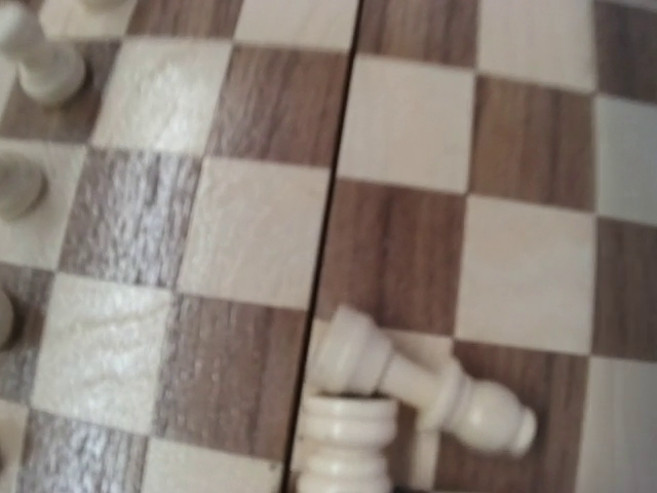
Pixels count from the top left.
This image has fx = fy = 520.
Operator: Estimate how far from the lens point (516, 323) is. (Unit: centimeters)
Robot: Estimated at 10.3 cm.
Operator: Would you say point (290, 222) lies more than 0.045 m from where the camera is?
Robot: Yes
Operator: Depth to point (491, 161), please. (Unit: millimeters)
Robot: Maybe 111 mm.
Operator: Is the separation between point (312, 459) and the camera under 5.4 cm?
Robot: No
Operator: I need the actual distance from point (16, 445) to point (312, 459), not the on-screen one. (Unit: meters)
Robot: Just about 0.068 m.
